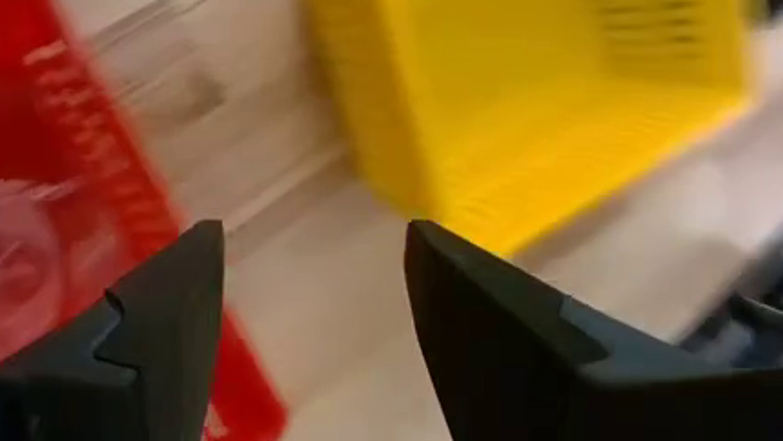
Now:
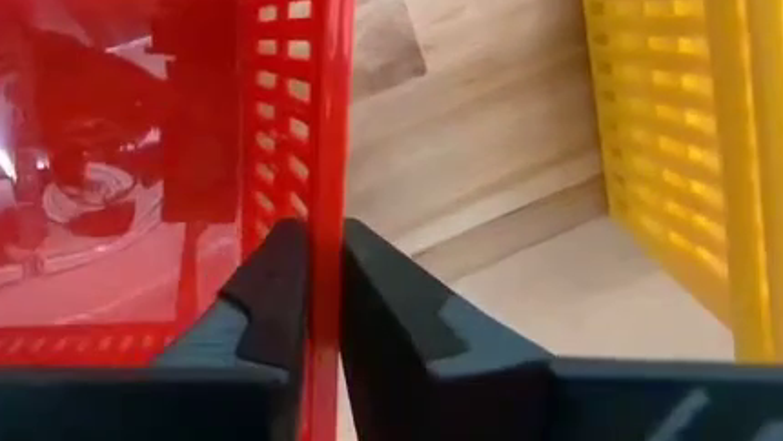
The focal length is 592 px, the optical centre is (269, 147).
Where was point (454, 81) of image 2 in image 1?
[246, 104]
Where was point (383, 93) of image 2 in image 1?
[197, 121]
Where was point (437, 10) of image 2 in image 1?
[227, 59]
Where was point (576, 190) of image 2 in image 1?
[337, 164]
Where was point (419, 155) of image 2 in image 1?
[232, 158]
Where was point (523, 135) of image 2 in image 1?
[298, 133]
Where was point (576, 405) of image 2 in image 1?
on the gripper
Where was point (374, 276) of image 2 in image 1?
on the gripper
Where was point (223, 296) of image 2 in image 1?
on the gripper
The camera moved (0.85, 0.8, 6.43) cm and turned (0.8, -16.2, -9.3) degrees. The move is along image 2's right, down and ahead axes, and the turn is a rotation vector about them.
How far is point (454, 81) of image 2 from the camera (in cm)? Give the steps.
Same point in image 1: (246, 104)
Lens distortion: small
With the camera's turn undone = (246, 104) rotated by (-0.8, 16.2, 9.3) degrees = (422, 122)
Shift in y = 122 − 81 = 41 px
Pixels from centre = 122 − 147 = -25 px
Depth = (focal length × move down − pixels from centre × move ahead) / shift = (592 × 0.8 − (-25) × 6.43) / 41 = (473.6 − (-160.75)) / 41 = 634.35 / 41 = 15.5 cm
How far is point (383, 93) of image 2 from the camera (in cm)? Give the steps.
Same point in image 1: (197, 121)
Lens distortion: small
With the camera's turn undone = (197, 121) rotated by (-0.8, 16.2, 9.3) degrees = (369, 131)
Shift in y = 131 − 93 = 38 px
Pixels from centre = 131 − 147 = -16 px
Depth = (focal length × move down − pixels from centre × move ahead) / shift = (592 × 0.8 − (-16) × 6.43) / 38 = (473.6 − (-102.88)) / 38 = 576.48 / 38 = 15.2 cm
